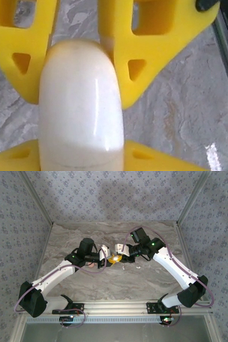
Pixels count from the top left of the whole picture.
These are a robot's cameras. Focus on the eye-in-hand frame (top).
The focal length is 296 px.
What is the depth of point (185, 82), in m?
0.384
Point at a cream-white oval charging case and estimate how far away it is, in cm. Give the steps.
Pixel: (81, 129)
Opposite edges: (39, 130), (123, 130)
Size in pixels = 123 − 39 = 84 px
Real size ≈ 1.9 cm
Depth = focal length × real size ÷ size in pixels = 296 × 1.9 ÷ 84 = 6.7 cm
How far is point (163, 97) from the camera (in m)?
0.371
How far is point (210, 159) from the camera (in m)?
0.318
